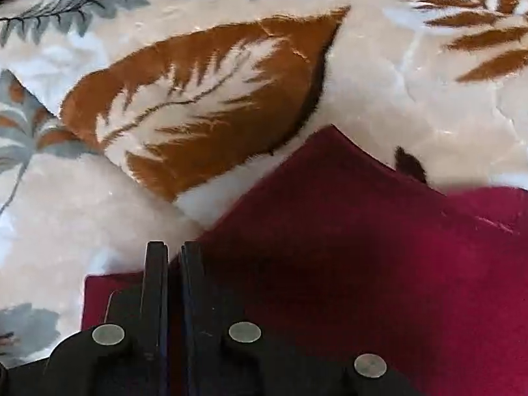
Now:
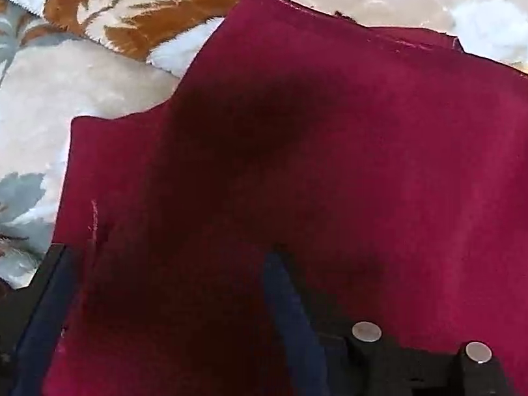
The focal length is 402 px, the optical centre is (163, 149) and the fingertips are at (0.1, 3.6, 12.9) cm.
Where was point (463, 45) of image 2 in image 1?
out of view
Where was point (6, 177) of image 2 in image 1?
[19, 306]
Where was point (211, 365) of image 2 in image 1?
out of view
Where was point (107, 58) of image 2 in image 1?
[129, 189]
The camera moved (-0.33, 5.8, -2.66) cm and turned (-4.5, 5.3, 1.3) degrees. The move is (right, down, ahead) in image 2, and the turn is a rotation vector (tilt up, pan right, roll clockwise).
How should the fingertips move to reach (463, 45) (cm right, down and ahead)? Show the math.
Match in image 1: out of view, so can't triangulate
Depth ~ 15.6 cm
Right of the camera ~ 15.1 cm
Down from the camera ~ -5.3 cm
Offset = (right, down, depth) - fingertips = (15.1, -5.3, 15.6) - (0.1, 3.6, 12.9) = (15.0, -8.9, 2.7) cm
Between the fingers? no
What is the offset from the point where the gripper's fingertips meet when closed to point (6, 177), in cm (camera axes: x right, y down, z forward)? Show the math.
Match in image 1: (19, 306)
Lens distortion: too large to triangulate
Depth ~ 23.1 cm
Right of the camera ~ -9.6 cm
Down from the camera ~ 1.7 cm
Offset = (right, down, depth) - fingertips = (-9.6, 1.7, 23.1) - (0.1, 3.6, 12.9) = (-9.7, -1.9, 10.2) cm
Between the fingers? no
